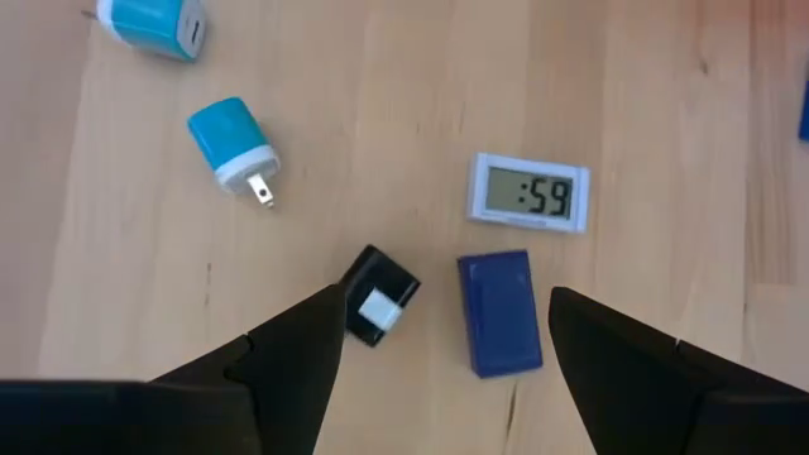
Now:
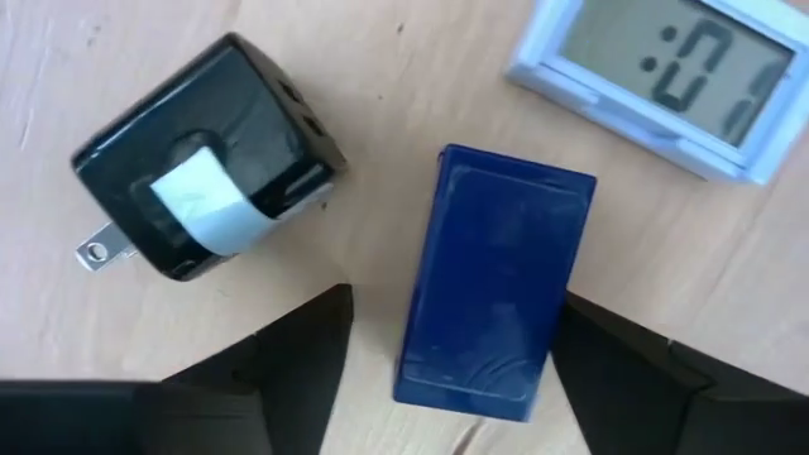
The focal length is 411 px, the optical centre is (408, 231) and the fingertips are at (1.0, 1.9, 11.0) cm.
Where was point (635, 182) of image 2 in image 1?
[538, 245]
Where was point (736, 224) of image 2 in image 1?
[588, 251]
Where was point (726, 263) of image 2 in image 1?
[591, 267]
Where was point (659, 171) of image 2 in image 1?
[545, 237]
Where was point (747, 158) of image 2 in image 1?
[574, 222]
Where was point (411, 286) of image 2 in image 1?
[465, 325]
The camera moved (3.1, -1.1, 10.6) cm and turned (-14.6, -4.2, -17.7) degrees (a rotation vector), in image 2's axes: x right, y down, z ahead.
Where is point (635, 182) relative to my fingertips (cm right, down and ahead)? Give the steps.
Match in image 1: (538, 245)
Lens distortion: small
Corrected for the turn = (538, 245) rotated by (14.6, 4.2, 17.7) degrees = (579, 185)
Parallax in x = 579 − 635 = -56 px
Pixels from centre = 579 − 408 = 171 px
Depth = (focal length × move right − pixels from centre × move ahead) / parallax = (411 × 3.1 − 171 × 10.6) / (-56) = (1274.1 − 1812.6) / (-56) = -538.5 / (-56) = 9.6 cm
Right of the camera = (x − centre x) × depth / focal length = (635 − 408) × 9.6 / 411 = 5.3 cm
Down from the camera = (y − centre y) × depth / focal length = (182 − 231) × 9.6 / 411 = -1.1 cm
From the fingertips = (right, down, depth) − fingertips = (5.3, -1.1, 9.6) − (1.0, 1.9, 11.0) = (4.3, -3.0, -1.4) cm
Between the fingers? no
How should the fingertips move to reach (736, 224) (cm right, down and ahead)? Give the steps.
Match in image 1: (588, 251)
Lens distortion: small
Corrected for the turn = (588, 251) rotated by (14.6, 4.2, 17.7) degrees = (626, 207)
Parallax in x = 626 − 736 = -110 px
Pixels from centre = 626 − 408 = 218 px
Depth = (focal length × move right − pixels from centre × move ahead) / parallax = (411 × 3.1 − 218 × 10.6) / (-110) = (1274.1 − 2310.8) / (-110) = -1036.7 / (-110) = 9.4 cm
Right of the camera ≈ 7.7 cm
Down from the camera ≈ -0.2 cm
From the fingertips = (right, down, depth) − fingertips = (7.7, -0.2, 9.4) − (1.0, 1.9, 11.0) = (6.7, -2.1, -1.6) cm
Between the fingers? no
